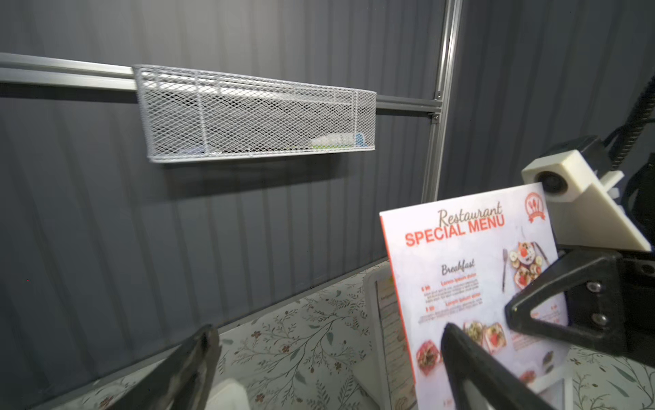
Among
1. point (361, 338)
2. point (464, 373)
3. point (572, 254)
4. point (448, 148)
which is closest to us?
point (464, 373)

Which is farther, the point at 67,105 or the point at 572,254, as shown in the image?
the point at 67,105

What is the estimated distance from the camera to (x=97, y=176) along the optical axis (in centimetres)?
34.9

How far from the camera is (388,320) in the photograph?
0.321 meters

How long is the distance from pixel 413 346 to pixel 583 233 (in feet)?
0.565

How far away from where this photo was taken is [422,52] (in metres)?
0.664

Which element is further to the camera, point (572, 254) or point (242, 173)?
point (242, 173)

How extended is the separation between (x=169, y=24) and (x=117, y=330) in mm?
491

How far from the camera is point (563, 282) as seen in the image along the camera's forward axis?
16.2 cm

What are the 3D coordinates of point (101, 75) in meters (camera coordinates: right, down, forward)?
(-0.310, -0.165, 0.313)

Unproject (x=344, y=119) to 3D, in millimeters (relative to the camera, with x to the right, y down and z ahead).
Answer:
(31, -148, 427)

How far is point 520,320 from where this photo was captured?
160 mm

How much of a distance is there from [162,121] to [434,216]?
0.315 meters

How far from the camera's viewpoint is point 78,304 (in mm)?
370

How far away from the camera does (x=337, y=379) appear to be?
1.293ft

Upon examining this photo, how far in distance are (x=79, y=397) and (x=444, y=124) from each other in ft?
3.363

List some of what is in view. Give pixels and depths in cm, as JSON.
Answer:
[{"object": "menu", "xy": [471, 269], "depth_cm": 15.8}]

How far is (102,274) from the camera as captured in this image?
1.242 feet
